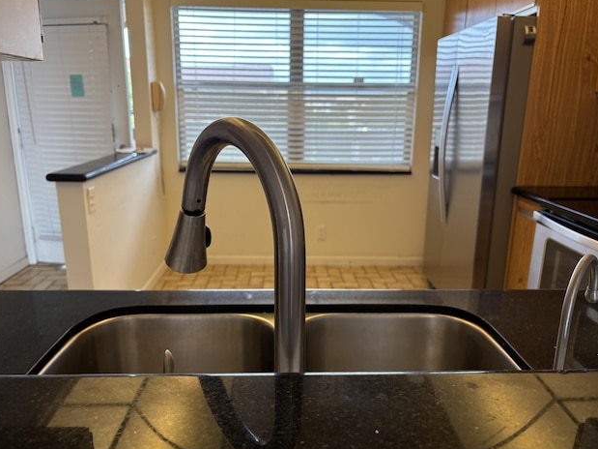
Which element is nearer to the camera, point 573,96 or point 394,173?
point 573,96

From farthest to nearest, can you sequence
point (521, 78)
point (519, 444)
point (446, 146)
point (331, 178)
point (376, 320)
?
point (331, 178)
point (446, 146)
point (521, 78)
point (376, 320)
point (519, 444)

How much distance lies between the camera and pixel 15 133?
3.65 metres

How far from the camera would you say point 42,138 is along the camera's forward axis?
364 centimetres

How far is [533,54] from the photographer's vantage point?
7.91 ft

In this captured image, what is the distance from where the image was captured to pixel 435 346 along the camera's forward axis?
101 cm

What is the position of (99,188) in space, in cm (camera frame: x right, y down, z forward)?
(-103, -19, 250)

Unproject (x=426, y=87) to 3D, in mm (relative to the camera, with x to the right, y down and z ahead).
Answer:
(991, -1062, 3771)

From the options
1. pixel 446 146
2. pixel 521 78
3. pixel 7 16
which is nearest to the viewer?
pixel 7 16

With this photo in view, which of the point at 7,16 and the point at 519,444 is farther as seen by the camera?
the point at 7,16

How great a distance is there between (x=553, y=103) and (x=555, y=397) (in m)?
2.28

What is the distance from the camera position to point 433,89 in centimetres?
378

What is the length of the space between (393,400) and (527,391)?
0.55 feet

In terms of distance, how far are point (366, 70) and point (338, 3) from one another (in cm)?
53

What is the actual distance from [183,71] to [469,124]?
2.20 metres

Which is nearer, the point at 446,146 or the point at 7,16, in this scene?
the point at 7,16

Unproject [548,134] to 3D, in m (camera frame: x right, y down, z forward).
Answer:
(1.29, -0.46, 2.51)

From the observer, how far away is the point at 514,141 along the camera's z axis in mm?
2515

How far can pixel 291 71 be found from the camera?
3.74 metres

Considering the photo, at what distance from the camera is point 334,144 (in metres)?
3.89

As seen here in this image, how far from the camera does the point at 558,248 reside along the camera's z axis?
211cm

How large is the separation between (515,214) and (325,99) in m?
1.80

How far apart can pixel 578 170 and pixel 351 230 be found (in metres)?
1.82
